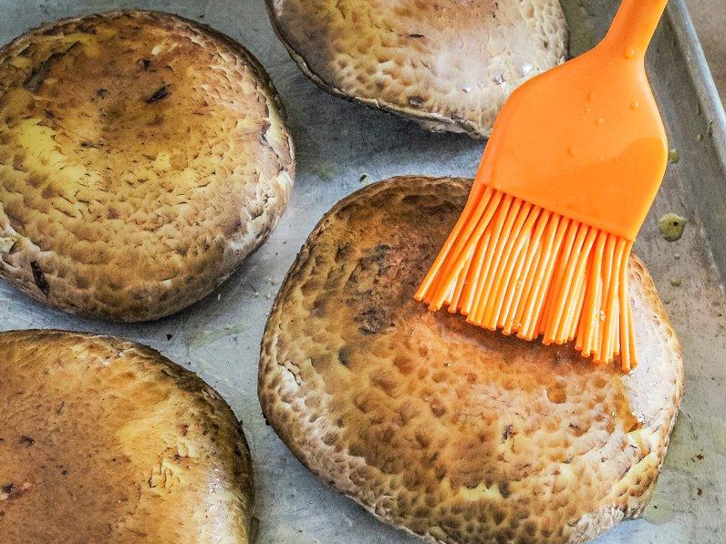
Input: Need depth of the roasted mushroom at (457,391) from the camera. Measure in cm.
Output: 36.5
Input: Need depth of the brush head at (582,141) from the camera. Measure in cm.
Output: 37.0
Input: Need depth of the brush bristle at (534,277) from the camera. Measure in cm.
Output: 37.0
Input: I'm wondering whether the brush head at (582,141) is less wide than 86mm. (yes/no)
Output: Yes
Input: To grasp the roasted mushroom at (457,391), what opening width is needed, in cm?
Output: 10.2
